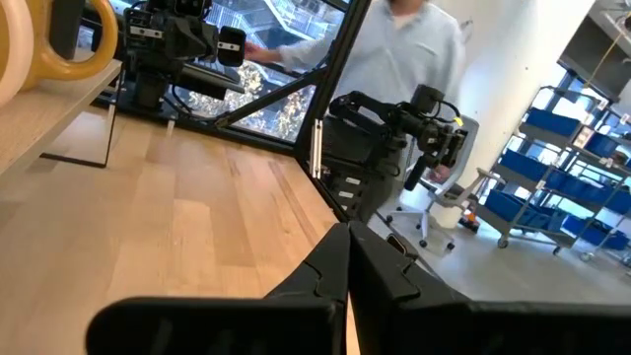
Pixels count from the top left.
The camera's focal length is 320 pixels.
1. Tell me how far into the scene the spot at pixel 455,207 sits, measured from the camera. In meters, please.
3.164 m
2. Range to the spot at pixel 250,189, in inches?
21.4 in
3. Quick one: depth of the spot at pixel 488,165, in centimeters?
279.5 cm
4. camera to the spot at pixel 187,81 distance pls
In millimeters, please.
643 mm
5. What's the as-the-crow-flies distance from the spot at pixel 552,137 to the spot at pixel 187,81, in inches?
138.8 in
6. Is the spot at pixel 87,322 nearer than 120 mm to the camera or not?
No
